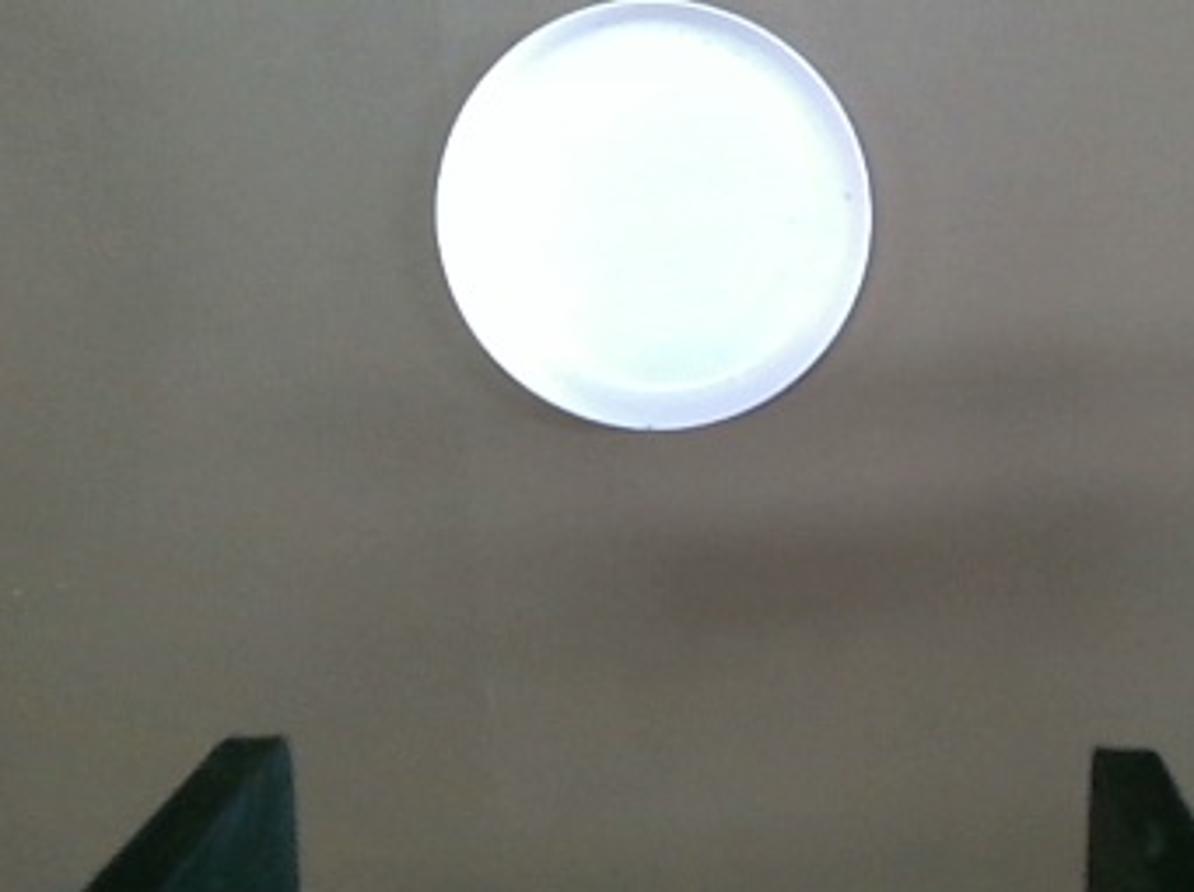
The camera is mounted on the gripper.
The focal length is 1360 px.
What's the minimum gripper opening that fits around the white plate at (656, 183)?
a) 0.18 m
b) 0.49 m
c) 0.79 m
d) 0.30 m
a
